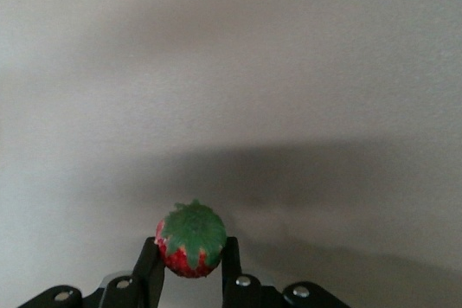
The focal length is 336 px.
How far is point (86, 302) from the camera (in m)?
0.114
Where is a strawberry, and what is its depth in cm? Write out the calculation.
Pixel: (189, 238)
Edge pixels: (167, 266), (216, 213)
Size in pixels = sqrt((216 - 167)^2 + (266 - 213)^2) = 72 px
Actual size: about 3.1 cm
Distance from the camera = focal length * actual size / size in pixels = 336 * 3.1 / 72 = 14.5 cm
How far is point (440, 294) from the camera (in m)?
0.132
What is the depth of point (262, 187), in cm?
16.9
